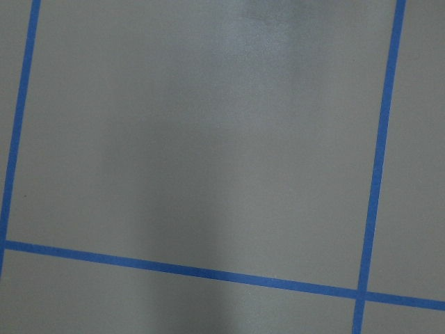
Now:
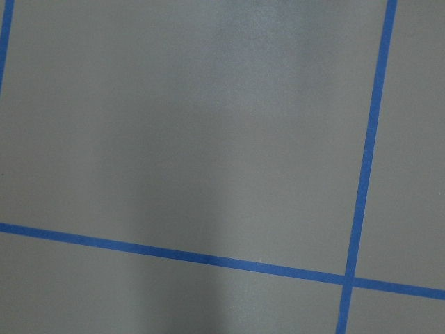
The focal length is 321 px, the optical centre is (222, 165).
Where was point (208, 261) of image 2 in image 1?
[219, 276]
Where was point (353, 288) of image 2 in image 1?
[366, 302]
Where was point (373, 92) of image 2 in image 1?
[381, 105]
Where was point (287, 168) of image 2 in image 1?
[297, 182]
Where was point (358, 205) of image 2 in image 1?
[369, 218]
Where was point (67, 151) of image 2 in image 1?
[78, 168]
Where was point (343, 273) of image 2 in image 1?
[355, 288]
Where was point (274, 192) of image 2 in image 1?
[285, 206]
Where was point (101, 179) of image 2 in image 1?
[111, 196]
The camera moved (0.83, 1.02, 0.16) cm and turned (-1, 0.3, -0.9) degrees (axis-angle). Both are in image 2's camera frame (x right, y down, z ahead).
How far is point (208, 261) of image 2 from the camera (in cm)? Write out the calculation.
Match in image 1: (219, 276)
Lens distortion: small
Without the rotation = (219, 276) rotated by (1, -0.3, 0.9) degrees = (216, 270)
Parallax in y = 270 - 261 = 9 px, too small to triangulate
Estimated depth ≈ 34.0 cm
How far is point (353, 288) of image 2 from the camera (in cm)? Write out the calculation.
Match in image 1: (366, 302)
Lens distortion: small
Without the rotation = (366, 302) rotated by (1, -0.3, 0.9) degrees = (361, 297)
Parallax in y = 297 - 288 = 9 px, too small to triangulate
Estimated depth ≈ 33.4 cm
